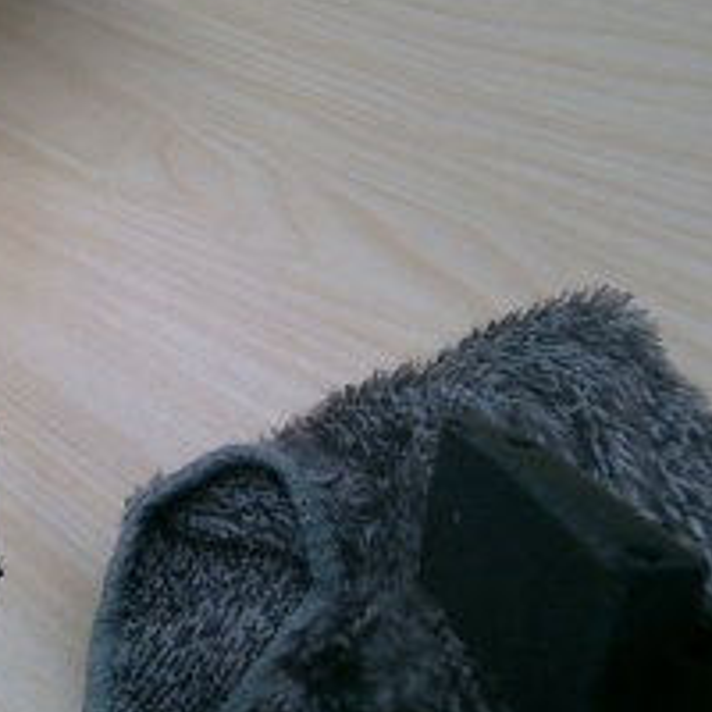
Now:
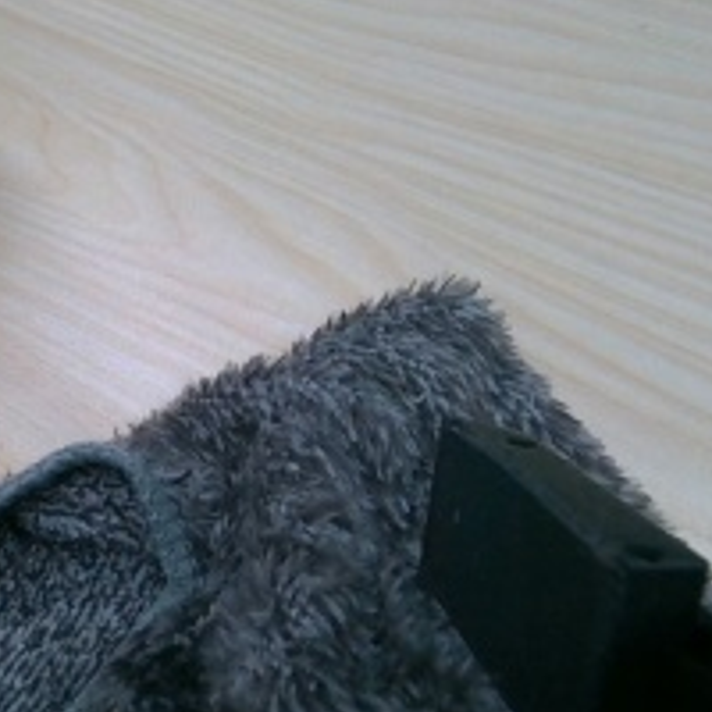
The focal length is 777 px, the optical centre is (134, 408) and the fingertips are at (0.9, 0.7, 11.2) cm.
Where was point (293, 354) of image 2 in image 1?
[441, 362]
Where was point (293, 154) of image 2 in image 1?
[415, 168]
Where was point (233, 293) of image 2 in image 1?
[359, 304]
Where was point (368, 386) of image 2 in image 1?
[522, 394]
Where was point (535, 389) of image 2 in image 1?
[692, 401]
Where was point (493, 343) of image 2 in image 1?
[647, 354]
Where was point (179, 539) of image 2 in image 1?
[329, 542]
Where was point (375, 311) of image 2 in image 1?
[525, 321]
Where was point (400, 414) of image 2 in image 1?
[557, 423]
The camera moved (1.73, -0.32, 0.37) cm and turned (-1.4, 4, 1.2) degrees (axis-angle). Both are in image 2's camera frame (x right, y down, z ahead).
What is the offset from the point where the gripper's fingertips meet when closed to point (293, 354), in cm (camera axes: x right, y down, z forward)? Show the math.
Same point in image 1: (441, 362)
Lens distortion: small
With the camera's turn undone = (441, 362) rotated by (1.4, -4, -1.2) degrees = (379, 339)
Shift in x = 379 - 293 = 86 px
Pixels from centre = 379 - 134 = 245 px
Depth = (focal length · move right - pixels from centre · move ahead) / shift = (777 · 1.73 - 245 · 0.37) / 86 = (1344.21 - 90.65) / 86 = 1253.56 / 86 = 14.6 cm
Right of the camera = (x - centre x) · depth / focal length = (293 - 134) · 14.6 / 777 = 3.0 cm
Down from the camera = (y - centre y) · depth / focal length = (354 - 408) · 14.6 / 777 = -1.0 cm
From the fingertips = (right, down, depth) - fingertips = (3.0, -1.0, 14.6) - (0.9, 0.7, 11.2) = (2.1, -1.7, 3.4) cm
If I closed now, would that point be between the fingertips? no
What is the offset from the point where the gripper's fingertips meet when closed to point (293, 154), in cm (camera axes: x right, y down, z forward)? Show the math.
Same point in image 1: (415, 168)
Lens distortion: small
With the camera's turn undone = (415, 168) rotated by (1.4, -4, -1.2) degrees = (352, 147)
Shift in x = 352 - 293 = 59 px
Pixels from centre = 352 - 134 = 218 px
Depth = (focal length · move right - pixels from centre · move ahead) / shift = (777 · 1.73 - 218 · 0.37) / 59 = (1344.21 - 80.66) / 59 = 1263.55 / 59 = 21.4 cm
Right of the camera = (x - centre x) · depth / focal length = (293 - 134) · 21.4 / 777 = 4.4 cm
Down from the camera = (y - centre y) · depth / focal length = (154 - 408) · 21.4 / 777 = -7.0 cm
From the fingertips = (right, down, depth) - fingertips = (4.4, -7.0, 21.4) - (0.9, 0.7, 11.2) = (3.5, -7.7, 10.2) cm
If I closed now, would that point be between the fingertips? no
